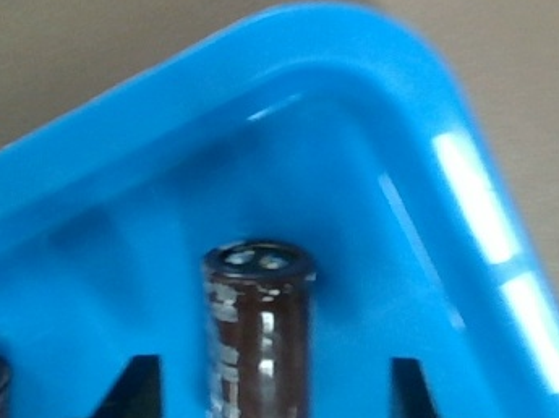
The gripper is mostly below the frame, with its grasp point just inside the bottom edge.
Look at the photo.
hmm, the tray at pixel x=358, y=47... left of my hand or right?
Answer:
Right for the tray at pixel x=358, y=47.
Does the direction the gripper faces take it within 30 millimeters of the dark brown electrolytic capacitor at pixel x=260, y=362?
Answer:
Yes
